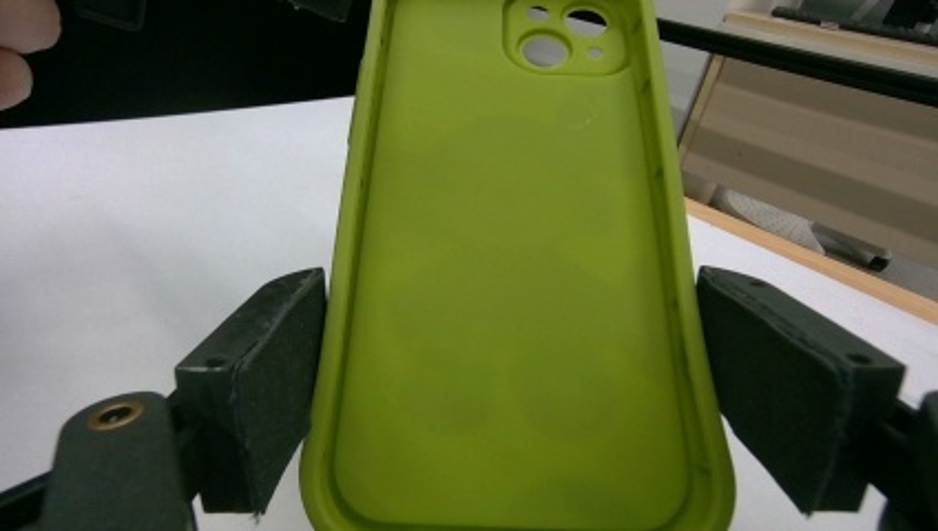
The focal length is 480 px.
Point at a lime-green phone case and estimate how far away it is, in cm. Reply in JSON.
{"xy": [516, 414], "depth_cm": 8.2}
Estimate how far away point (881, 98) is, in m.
1.08
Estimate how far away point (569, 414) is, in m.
0.08
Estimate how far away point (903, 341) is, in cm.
30.6
